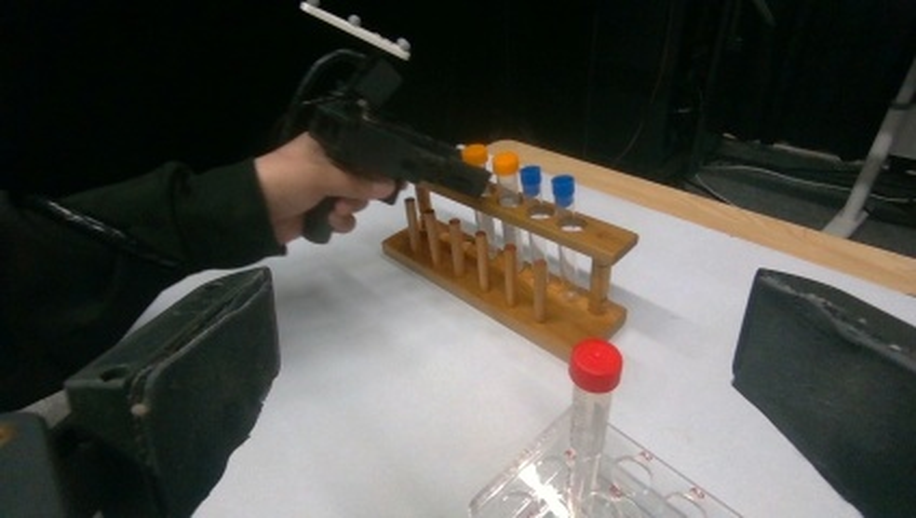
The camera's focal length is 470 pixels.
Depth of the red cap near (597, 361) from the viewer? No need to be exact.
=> 7 inches
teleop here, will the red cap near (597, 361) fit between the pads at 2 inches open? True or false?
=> true
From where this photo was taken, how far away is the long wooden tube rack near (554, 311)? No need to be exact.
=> 15 inches
